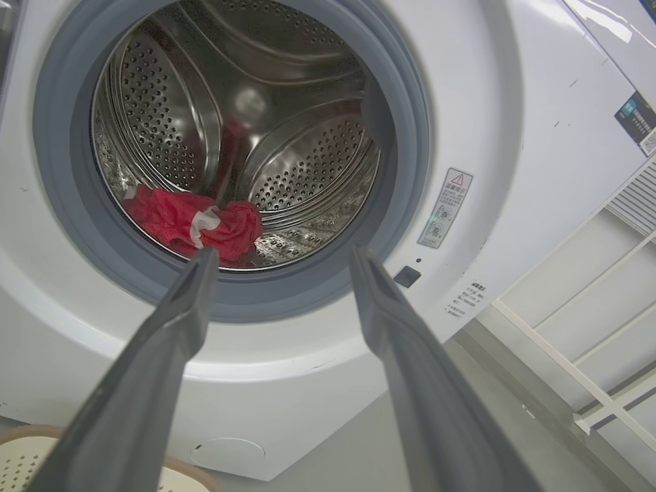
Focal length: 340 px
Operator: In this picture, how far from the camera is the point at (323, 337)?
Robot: I'd estimate 419 mm.
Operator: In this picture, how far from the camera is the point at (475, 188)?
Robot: I'd estimate 334 mm.
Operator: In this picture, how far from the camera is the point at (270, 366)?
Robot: I'd estimate 422 mm.
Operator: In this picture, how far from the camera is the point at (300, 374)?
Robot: I'd estimate 418 mm.
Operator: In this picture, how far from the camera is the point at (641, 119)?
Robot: I'd estimate 306 mm.
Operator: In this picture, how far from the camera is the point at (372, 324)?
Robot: I'd estimate 86 mm.
